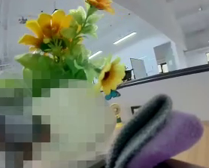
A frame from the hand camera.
[INFO] the spot at pixel (202, 150) distance from lens: 23.4 centimeters.
[INFO] nearer to lens (the spot at pixel (189, 19) / the spot at pixel (206, 114)): The spot at pixel (206, 114).
[INFO] lens-to-spot at pixel (190, 1) distance: 273.6 centimeters.
[INFO] the spot at pixel (147, 142) observed depth: 5.9 centimeters.
[INFO] the spot at pixel (147, 142)–the spot at pixel (202, 150) distance: 36.9 centimeters.
[INFO] depth order the spot at pixel (129, 93) vs the spot at pixel (133, 60) - farther: The spot at pixel (133, 60).
[INFO] direct distance the spot at pixel (133, 60)–the spot at pixel (206, 114): 329.3 centimeters.
